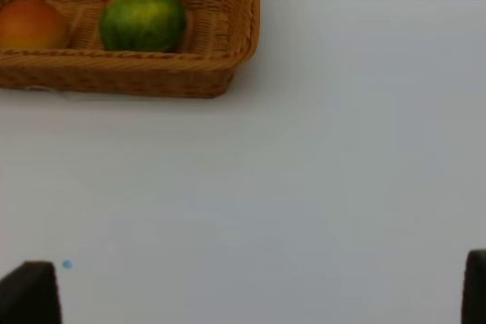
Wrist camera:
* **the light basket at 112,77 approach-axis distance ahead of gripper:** 39.7 cm.
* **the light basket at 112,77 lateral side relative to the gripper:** Left.
